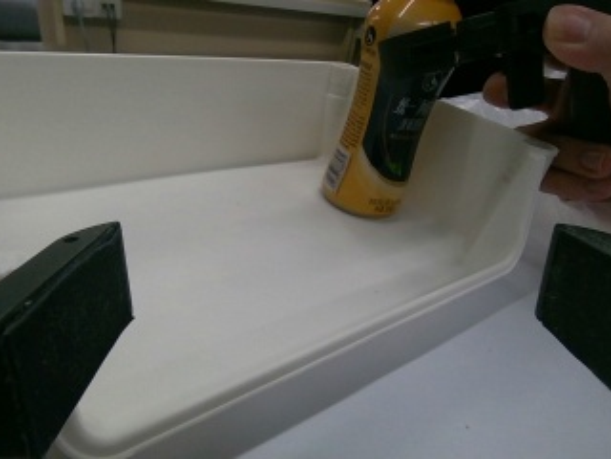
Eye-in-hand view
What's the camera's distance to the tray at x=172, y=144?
approximately 11.5 in
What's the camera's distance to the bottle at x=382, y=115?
approximately 10.2 in
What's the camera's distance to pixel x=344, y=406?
approximately 6.7 in
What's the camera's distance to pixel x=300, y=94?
approximately 13.3 in
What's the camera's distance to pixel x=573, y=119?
approximately 8.9 in
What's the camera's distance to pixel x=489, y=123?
approximately 10.3 in
